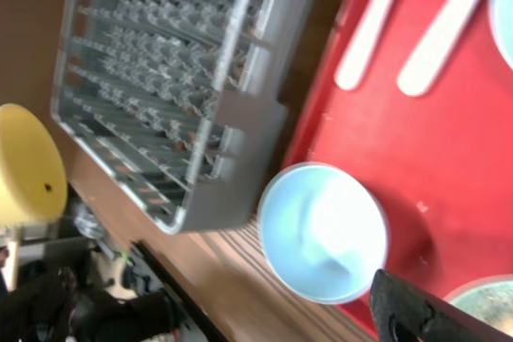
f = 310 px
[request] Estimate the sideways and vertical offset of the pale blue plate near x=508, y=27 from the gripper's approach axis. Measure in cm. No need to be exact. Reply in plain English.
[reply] To line the gripper up with the pale blue plate near x=508, y=27 in its own frame, it should move 19 cm to the right and 7 cm up.
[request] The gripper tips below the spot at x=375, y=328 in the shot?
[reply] No.
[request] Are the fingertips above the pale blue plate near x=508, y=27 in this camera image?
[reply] No.
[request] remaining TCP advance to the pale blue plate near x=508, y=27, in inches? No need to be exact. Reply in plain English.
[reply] In the gripper's forward direction, the gap from the tips to the pale blue plate near x=508, y=27 measures 6 in.
